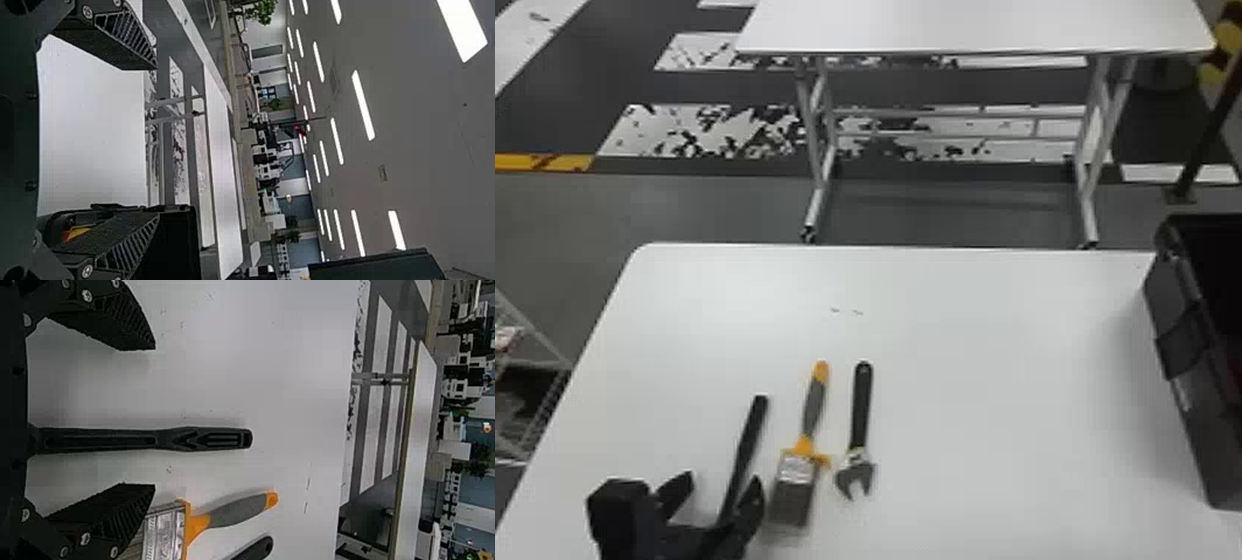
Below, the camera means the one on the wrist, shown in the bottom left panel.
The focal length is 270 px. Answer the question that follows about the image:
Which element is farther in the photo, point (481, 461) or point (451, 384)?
point (481, 461)

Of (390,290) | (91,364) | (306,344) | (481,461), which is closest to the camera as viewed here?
(91,364)

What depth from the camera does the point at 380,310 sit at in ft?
9.584

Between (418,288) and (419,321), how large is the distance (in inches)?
22.23

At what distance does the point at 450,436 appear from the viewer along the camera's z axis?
7161 millimetres

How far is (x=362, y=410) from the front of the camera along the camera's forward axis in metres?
2.794

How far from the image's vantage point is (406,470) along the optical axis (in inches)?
41.14

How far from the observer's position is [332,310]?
1.353 feet

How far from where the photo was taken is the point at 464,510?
10.449 meters

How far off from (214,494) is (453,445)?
34.409ft

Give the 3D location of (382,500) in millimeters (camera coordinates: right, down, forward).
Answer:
(2008, 1194, 3897)

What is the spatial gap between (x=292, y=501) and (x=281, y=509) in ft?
0.091

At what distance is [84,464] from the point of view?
17.0cm

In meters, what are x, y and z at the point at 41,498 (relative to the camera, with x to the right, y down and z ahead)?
(-0.120, 0.046, 0.154)

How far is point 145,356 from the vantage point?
192 mm

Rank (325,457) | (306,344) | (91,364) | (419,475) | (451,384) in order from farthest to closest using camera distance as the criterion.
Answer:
(451,384)
(419,475)
(325,457)
(306,344)
(91,364)

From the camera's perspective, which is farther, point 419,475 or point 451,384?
point 451,384

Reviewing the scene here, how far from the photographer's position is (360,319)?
2.486m

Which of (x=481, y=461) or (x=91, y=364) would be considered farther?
(x=481, y=461)

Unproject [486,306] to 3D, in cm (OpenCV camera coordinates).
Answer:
(606.1, -289.7, 661.4)

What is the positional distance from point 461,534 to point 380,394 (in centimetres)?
1080.4

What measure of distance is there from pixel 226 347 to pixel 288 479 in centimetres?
20.3

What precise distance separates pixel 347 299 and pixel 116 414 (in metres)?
0.426
